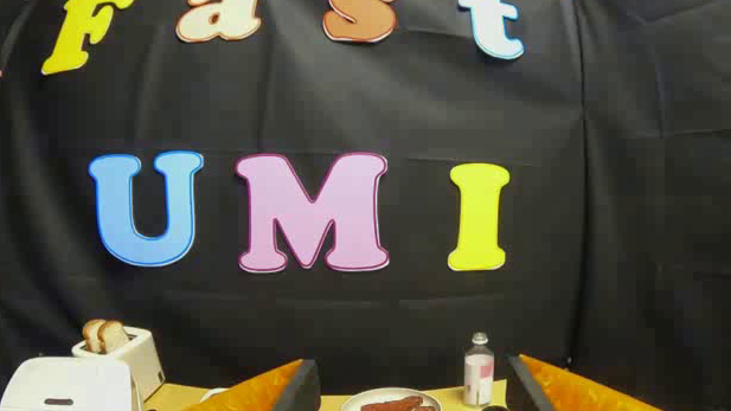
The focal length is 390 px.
In this image, the depth of the surface at [404, 70] is roughly 96.6 centimeters.
The direct distance between the surface at [598, 25] and the surface at [152, 406] works out to 181.7 centimeters.
Along the camera's viewing axis, the surface at [424, 306] is 92.5 centimeters out.
The depth at the surface at [188, 341] is 83.5 centimeters.
